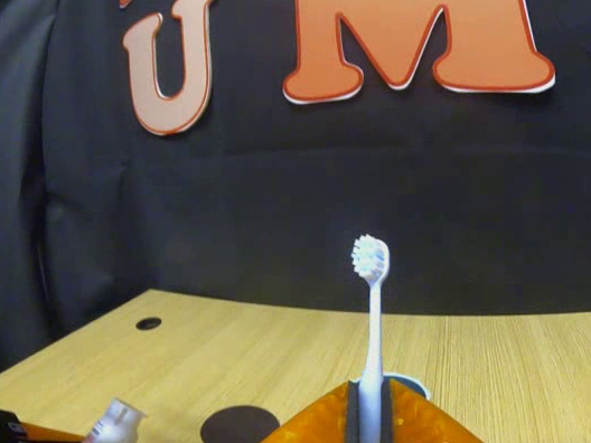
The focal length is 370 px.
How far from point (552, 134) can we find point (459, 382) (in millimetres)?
374

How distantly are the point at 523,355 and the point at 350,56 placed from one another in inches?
20.30

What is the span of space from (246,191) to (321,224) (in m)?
0.146

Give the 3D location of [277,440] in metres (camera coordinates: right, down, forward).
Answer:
(-0.009, 0.077, 0.092)

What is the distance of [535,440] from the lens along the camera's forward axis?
22.5cm

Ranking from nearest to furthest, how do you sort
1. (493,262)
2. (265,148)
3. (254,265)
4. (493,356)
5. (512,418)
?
1. (512,418)
2. (493,356)
3. (493,262)
4. (265,148)
5. (254,265)

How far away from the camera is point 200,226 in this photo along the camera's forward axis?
0.685 metres

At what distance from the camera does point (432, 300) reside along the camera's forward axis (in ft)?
1.718

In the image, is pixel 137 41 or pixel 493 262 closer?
pixel 493 262

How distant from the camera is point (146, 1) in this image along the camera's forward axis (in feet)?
1.872

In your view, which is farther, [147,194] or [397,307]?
[147,194]

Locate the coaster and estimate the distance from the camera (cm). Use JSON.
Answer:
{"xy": [237, 431], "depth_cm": 32.9}

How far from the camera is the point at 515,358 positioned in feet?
1.208

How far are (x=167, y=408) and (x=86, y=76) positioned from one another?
0.750 metres

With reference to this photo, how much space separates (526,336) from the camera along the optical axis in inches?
16.11

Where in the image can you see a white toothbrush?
[373,312]

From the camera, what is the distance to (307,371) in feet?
1.423

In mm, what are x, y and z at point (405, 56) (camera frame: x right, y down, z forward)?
(132, -245, 402)

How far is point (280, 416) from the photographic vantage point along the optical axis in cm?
34.9
